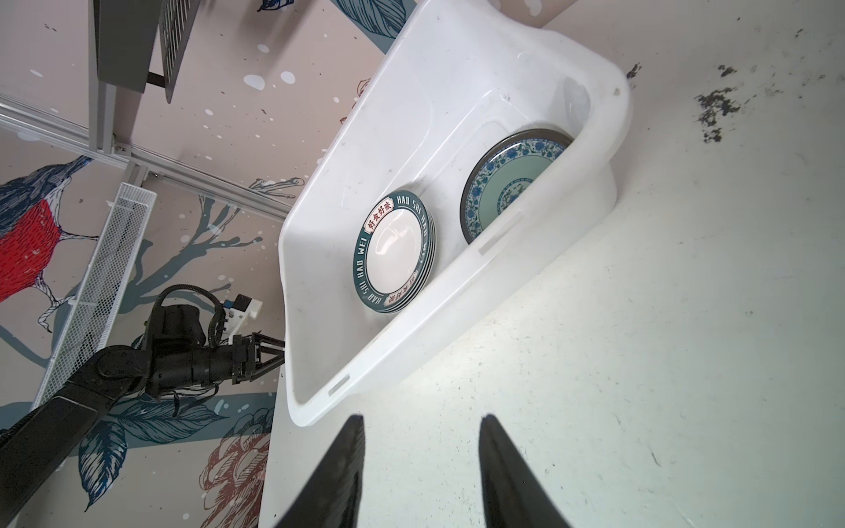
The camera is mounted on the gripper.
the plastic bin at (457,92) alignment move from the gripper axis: Right by 0.057 m; up by 0.096 m
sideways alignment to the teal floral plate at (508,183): Right by 0.111 m
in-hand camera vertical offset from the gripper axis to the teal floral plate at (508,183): Up by 0.001 m
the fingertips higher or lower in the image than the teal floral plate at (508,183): Lower
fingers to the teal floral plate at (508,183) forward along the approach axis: 0.304 m
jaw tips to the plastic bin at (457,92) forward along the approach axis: 0.418 m
